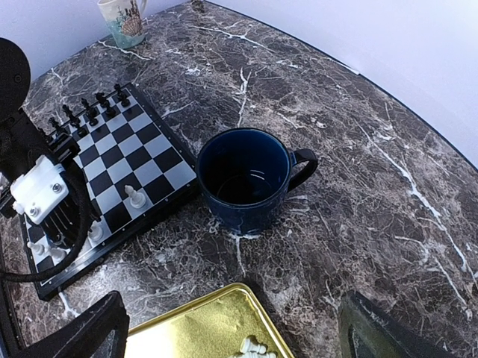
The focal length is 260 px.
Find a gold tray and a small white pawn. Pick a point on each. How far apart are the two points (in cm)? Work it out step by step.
Gold tray: at (208, 327), depth ≈ 23.3 cm
Small white pawn: at (137, 198), depth ≈ 29.4 cm
Difference across the image ≈ 15.8 cm
Depth difference = 29.4 - 23.3 = 6.1 cm
Total distance = sqrt(difference across the image^2 + depth difference^2) = sqrt(15.8^2 + 6.1^2) = 16.9 cm
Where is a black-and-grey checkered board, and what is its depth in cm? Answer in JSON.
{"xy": [131, 149], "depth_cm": 34.6}
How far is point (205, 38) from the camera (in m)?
0.53
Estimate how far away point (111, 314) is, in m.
0.08
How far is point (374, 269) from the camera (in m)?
0.25
